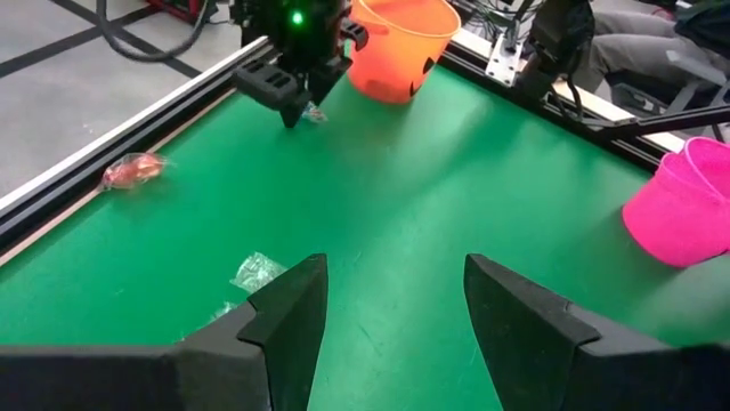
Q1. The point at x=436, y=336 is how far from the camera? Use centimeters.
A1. Approximately 34.0 cm.

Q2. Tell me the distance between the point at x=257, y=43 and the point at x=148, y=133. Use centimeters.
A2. Just about 21.7 cm.

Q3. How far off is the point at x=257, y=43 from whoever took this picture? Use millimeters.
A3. Estimated at 509 mm.

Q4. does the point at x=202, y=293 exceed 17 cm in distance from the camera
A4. yes

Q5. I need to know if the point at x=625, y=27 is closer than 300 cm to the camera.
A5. yes

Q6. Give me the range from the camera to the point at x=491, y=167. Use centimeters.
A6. I'd estimate 51.0 cm.

